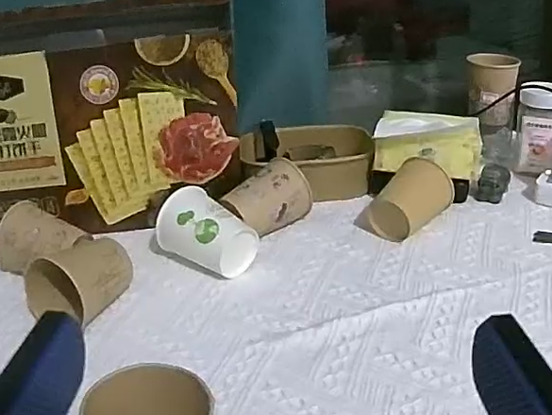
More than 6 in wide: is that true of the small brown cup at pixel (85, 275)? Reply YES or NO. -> NO
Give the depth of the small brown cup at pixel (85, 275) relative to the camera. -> 45.6 cm
